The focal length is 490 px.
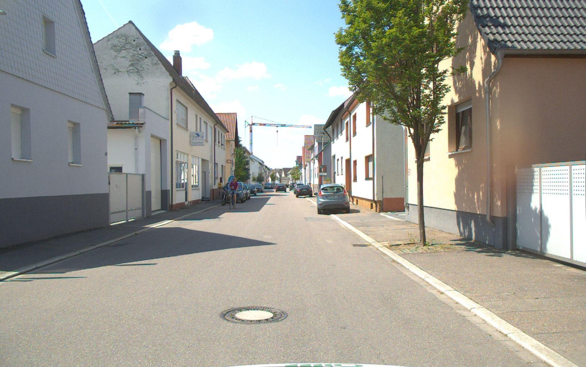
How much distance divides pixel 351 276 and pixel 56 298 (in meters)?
4.48

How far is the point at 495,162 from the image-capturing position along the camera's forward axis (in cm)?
1116

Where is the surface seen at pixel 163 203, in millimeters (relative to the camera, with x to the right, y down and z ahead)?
(-7293, 1209, 26763)

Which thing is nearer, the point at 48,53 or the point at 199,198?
the point at 48,53

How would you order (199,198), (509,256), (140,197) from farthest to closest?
(199,198), (140,197), (509,256)

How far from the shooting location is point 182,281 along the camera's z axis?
25.3 ft

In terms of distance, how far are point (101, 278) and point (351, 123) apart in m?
27.0

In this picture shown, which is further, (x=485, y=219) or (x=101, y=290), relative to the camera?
(x=485, y=219)

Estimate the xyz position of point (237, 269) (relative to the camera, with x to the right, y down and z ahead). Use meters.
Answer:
(-1.08, 1.51, 8.80)

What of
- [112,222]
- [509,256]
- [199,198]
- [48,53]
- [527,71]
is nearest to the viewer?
[509,256]

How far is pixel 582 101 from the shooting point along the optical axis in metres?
10.9

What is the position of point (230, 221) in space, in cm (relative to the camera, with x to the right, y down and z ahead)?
(-269, 158, 1982)

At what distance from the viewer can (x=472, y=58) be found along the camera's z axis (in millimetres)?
12369

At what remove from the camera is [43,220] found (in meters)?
13.3

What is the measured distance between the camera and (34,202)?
12.9 m

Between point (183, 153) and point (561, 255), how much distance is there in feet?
84.8

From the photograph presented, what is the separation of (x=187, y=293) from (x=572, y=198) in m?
6.70

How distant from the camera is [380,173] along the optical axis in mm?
24197

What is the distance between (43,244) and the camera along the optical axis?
12.4 metres

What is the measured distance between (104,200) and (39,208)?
14.5 ft

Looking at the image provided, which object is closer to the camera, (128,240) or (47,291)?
(47,291)

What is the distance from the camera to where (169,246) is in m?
12.3

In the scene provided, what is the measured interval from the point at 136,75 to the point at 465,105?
1981cm
